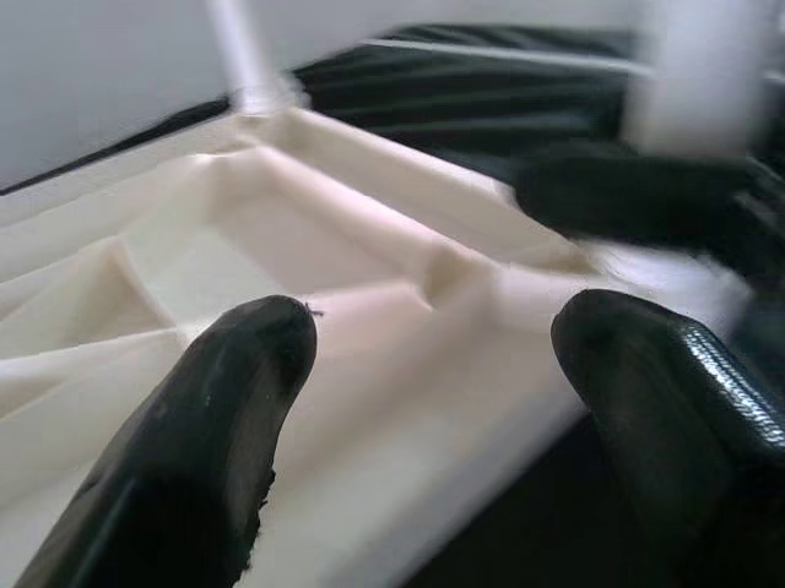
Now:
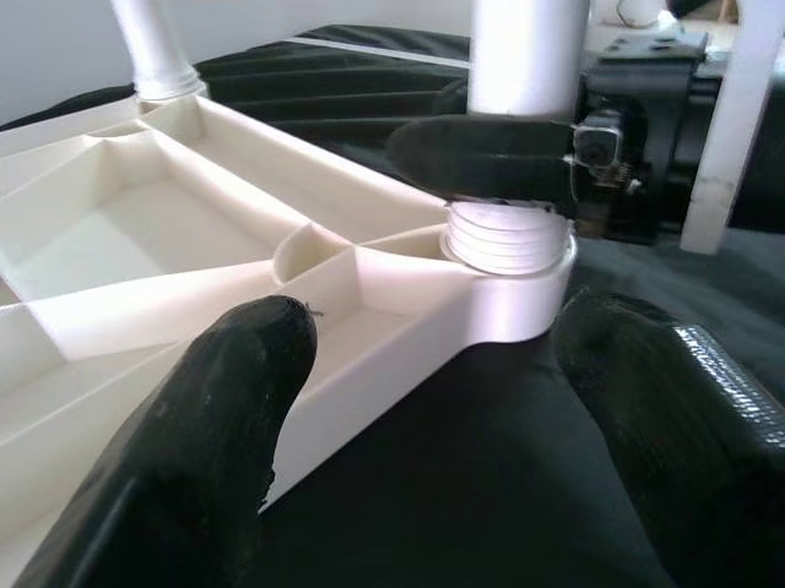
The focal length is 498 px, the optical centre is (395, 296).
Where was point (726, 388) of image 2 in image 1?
on the gripper
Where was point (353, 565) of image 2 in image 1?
out of view
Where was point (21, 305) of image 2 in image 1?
[169, 331]
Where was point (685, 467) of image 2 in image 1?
on the gripper
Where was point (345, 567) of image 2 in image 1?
out of view
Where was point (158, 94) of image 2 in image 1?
[264, 108]
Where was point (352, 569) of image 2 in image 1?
out of view
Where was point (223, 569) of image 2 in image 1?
on the gripper
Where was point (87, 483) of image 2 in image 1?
on the gripper
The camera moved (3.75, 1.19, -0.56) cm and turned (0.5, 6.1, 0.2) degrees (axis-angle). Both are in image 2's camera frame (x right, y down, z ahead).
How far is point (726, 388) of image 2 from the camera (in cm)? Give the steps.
In image 1: it moves with the camera, so can't triangulate
Estimated depth ≈ 6.3 cm
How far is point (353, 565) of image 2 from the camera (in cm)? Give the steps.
In image 1: out of view, so can't triangulate
Estimated depth ≈ 14.9 cm
